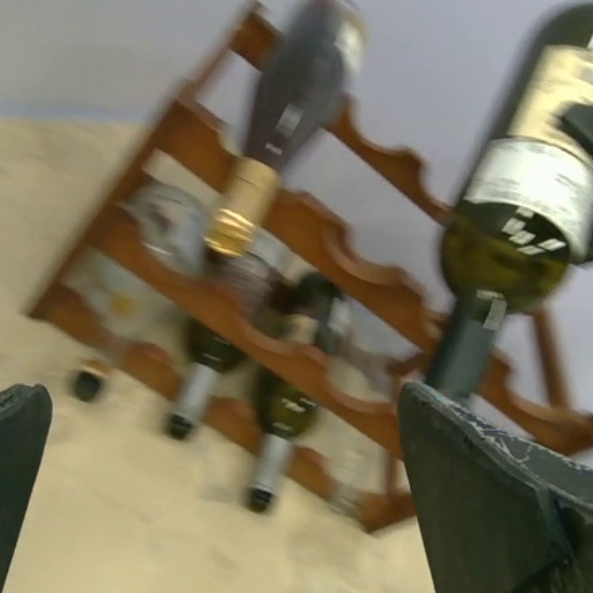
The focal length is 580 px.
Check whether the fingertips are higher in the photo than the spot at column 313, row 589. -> yes
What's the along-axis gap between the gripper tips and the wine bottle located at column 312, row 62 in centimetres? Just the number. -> 33.7
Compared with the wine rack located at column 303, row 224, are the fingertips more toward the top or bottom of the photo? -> bottom
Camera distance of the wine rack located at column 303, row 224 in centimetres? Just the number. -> 39.9
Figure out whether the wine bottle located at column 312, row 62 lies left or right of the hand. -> right
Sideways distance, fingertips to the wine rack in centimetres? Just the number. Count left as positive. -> -4.4
